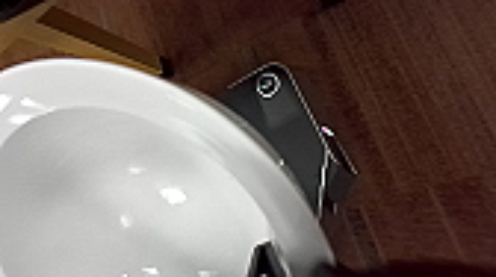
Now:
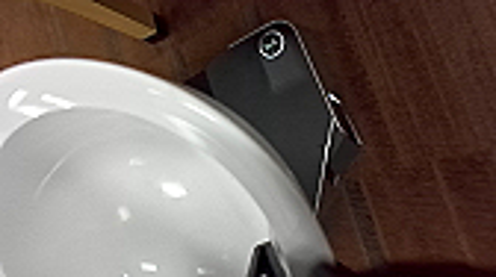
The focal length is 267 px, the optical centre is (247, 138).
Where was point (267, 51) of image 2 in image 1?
[263, 90]
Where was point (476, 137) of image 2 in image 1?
[467, 162]
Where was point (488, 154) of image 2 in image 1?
[480, 178]
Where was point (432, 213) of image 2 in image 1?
[433, 239]
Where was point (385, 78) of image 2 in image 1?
[375, 109]
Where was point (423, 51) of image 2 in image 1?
[408, 84]
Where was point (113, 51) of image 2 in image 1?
hidden
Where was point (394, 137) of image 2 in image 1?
[389, 164]
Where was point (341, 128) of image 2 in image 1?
[335, 159]
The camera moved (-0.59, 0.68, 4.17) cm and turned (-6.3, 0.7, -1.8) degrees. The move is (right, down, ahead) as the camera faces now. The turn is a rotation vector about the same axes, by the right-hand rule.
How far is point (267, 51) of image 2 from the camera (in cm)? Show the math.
In image 1: (263, 90)
Lens distortion: small
Corrected for the turn = (263, 90) rotated by (6.3, -0.7, 1.8) degrees = (262, 59)
Shift in y = 59 - 51 = 8 px, too small to triangulate
Depth by eye ≈ 53.8 cm
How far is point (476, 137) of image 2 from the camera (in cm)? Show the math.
In image 1: (467, 162)
Lens distortion: small
Corrected for the turn = (467, 162) rotated by (6.3, -0.7, 1.8) degrees = (460, 139)
Shift in x = 460 - 476 = -16 px
Pixels from centre = 460 - 247 = 213 px
Depth = (focal length * move right - pixels from centre * move ahead) / shift = (267 * (-0.59) - 213 * 4.17) / (-16) = (-157.53 - 888.21) / (-16) = -1045.74 / (-16) = 65.4 cm
